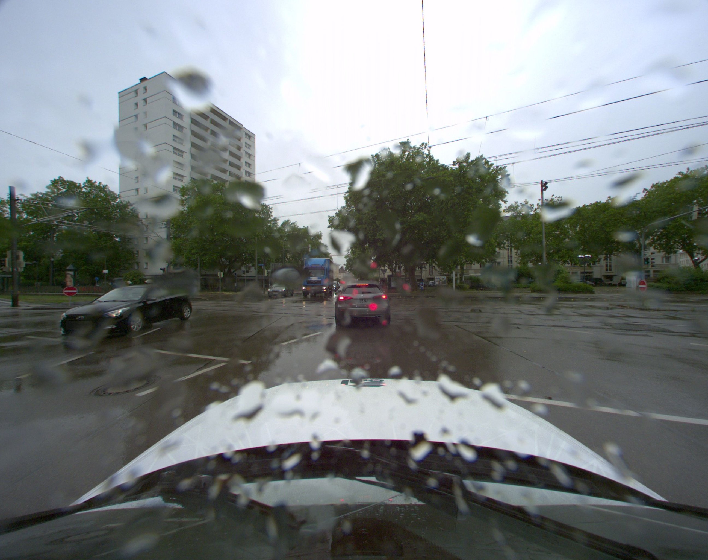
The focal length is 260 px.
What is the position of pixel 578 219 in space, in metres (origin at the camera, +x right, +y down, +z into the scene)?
(41.35, -10.87, 49.82)

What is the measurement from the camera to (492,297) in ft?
79.0

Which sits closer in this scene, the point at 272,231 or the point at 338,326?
the point at 338,326

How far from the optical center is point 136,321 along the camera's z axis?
813 cm

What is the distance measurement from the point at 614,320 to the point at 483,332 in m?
5.36

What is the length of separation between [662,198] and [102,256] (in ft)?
351

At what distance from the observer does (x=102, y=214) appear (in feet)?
165

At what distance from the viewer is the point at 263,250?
49140 millimetres

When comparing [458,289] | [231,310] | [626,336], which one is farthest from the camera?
[458,289]

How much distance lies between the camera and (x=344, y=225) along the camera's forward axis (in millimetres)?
31952

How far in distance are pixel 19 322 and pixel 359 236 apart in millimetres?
30032

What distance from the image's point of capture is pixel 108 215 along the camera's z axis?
51029mm

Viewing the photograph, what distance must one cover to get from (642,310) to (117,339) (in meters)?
19.5

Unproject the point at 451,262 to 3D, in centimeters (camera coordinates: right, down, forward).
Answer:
(1379, -232, 3958)

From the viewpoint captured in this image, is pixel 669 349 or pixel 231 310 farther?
pixel 231 310

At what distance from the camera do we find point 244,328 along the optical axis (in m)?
8.36

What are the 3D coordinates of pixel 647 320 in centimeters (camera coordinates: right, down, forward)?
(913, 132, 837)

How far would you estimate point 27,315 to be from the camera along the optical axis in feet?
50.0

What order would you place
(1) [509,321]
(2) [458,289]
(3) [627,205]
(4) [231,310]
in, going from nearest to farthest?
1. (1) [509,321]
2. (4) [231,310]
3. (2) [458,289]
4. (3) [627,205]

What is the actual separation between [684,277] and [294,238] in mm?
66392

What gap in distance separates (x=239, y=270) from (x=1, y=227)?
136 feet

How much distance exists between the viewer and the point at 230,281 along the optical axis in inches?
2538

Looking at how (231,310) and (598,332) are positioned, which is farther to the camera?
(231,310)
